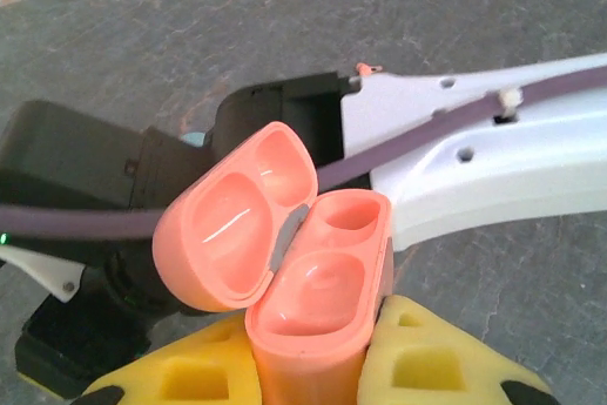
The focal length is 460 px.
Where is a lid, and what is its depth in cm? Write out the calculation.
Pixel: (227, 230)
Edge pixels: (203, 177), (275, 263)
Apparent span = √((275 - 203)² + (263 - 177)²) = 112 px
Real span ≈ 2.1 cm
Distance = focal length × real span / apparent span = 460 × 2.1 / 112 = 8.6 cm
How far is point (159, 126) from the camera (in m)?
0.47
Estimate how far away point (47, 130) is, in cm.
18.1
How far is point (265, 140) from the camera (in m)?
0.11
